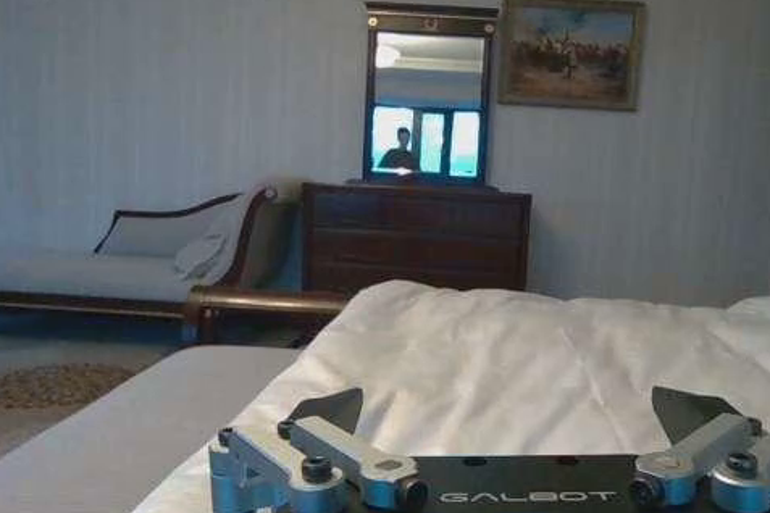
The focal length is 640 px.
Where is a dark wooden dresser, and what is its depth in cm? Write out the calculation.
Position in the image: (368, 234)
Edge pixels: (304, 238), (527, 238)
Size in pixels = 527 − 304 = 223 px
Physical size ≈ 112.4 cm
Depth = focal length × physical size / size in pixels = 640 × 112.4 / 223 = 322.6 cm
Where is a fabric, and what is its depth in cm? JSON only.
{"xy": [483, 371], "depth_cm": 100.3}
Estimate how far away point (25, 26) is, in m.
3.53
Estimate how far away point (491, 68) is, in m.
3.62
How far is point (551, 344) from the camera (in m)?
1.18
